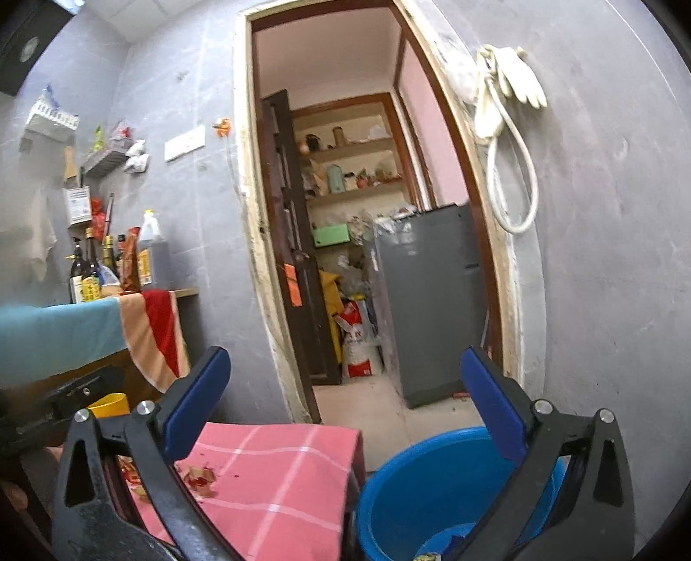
(1) What is the direct line distance between the surface at (x=385, y=333) and the surface at (x=332, y=80)? Report lengths in millimeters. Number only.
Solution: 2105
(2) Please report the distance between the lens and the surface at (x=376, y=429). Report lengths in millimeters. Number only.
Solution: 1026
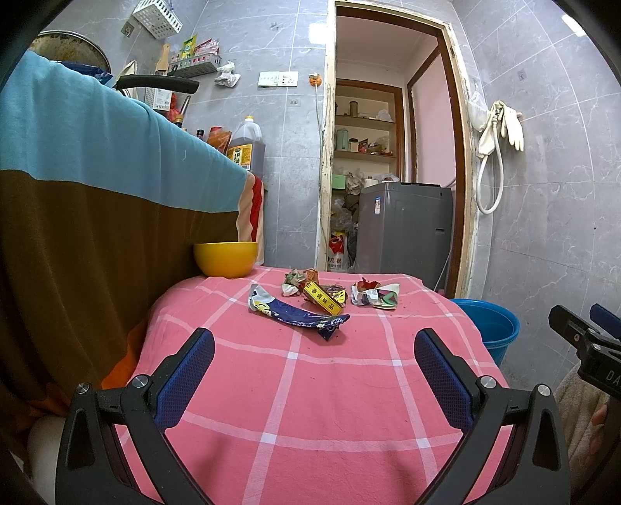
(3) What is the direct line distance between the surface at (x=304, y=217) and the surface at (x=198, y=354)? Report lengths in millimeters. Number only.
Solution: 859
(4) Please report the distance between the lens and the surface at (x=198, y=354). Report lengths in millimeters. Number only.
Solution: 93
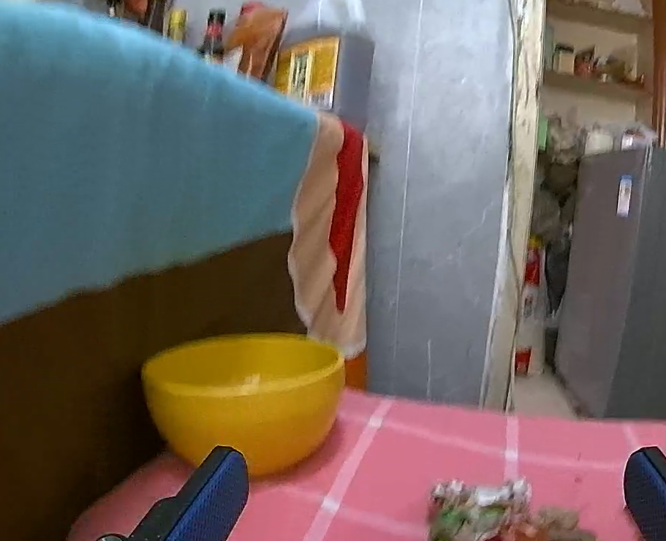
(5) What is the direct line distance between the surface at (x=548, y=411) and the surface at (x=537, y=346)? Report lengths in millimeters. Number only.
Solution: 338
(6) Please report the distance between the lens and the surface at (x=433, y=507). Report lengths in millimeters. Number only.
Solution: 229
